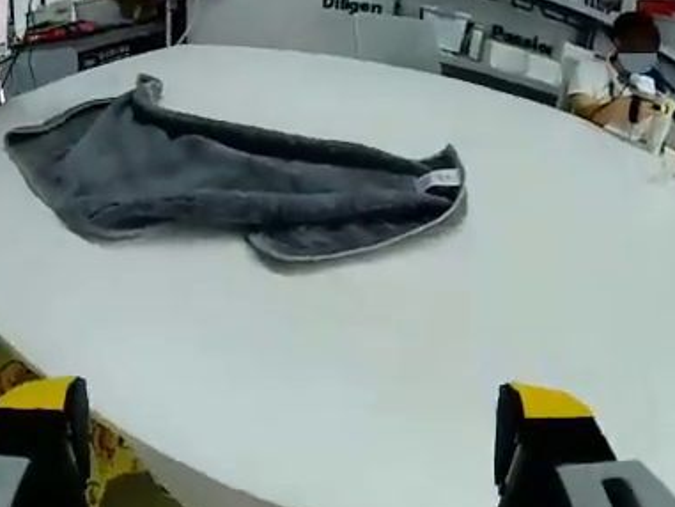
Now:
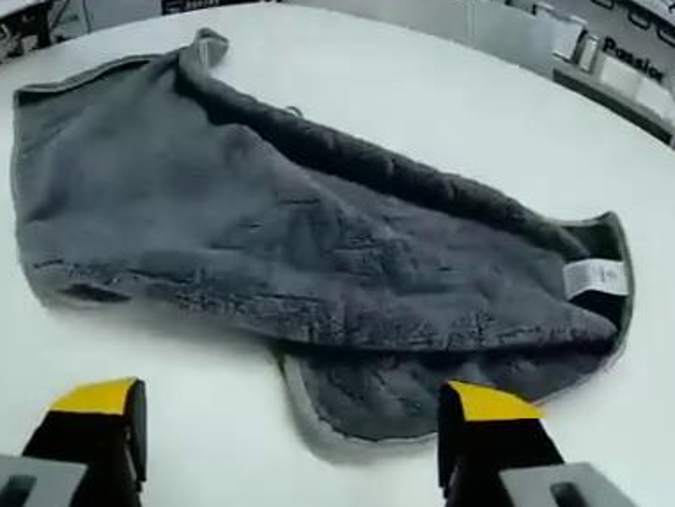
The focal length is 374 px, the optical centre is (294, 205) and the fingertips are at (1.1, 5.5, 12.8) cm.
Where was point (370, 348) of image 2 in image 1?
[292, 220]
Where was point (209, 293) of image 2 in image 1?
[204, 204]
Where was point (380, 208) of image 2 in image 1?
[289, 165]
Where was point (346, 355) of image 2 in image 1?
[280, 227]
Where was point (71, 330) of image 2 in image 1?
[114, 251]
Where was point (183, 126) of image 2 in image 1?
[153, 140]
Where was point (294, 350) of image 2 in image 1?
[254, 229]
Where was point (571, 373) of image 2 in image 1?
[418, 225]
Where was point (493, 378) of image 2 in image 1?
[368, 230]
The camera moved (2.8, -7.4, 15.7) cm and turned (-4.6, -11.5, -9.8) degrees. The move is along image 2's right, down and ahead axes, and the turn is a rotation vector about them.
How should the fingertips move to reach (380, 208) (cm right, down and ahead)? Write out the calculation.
Same point in image 1: (289, 165)
Lens distortion: small
Without the rotation = (289, 165) rotated by (4.6, 11.5, 9.8) degrees = (375, 140)
Shift in y = 140 - 208 = -68 px
Pixels from centre = 140 - 205 = -65 px
Depth = (focal length * move down - pixels from centre * move ahead) / shift = (374 * (-7.4) - (-65) * 15.7) / (-68) = (-2767.6 - (-1020.5)) / (-68) = -1747.1 / (-68) = 25.7 cm
Right of the camera = (x - centre x) * depth / focal length = (380 - 294) * 25.7 / 374 = 5.9 cm
Down from the camera = (y - centre y) * depth / focal length = (208 - 205) * 25.7 / 374 = 0.2 cm
Offset = (right, down, depth) - fingertips = (5.9, 0.2, 25.7) - (1.1, 5.5, 12.8) = (4.8, -5.3, 12.9) cm
Between the fingers? no
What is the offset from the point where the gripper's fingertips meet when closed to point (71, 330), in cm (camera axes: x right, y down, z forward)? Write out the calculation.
Same point in image 1: (114, 251)
Lens distortion: too large to triangulate
Depth by eye ~ 16.8 cm
Right of the camera ~ -12.1 cm
Down from the camera ~ 6.8 cm
Offset = (right, down, depth) - fingertips = (-12.1, 6.8, 16.8) - (1.1, 5.5, 12.8) = (-13.2, 1.3, 4.0) cm
Between the fingers? no
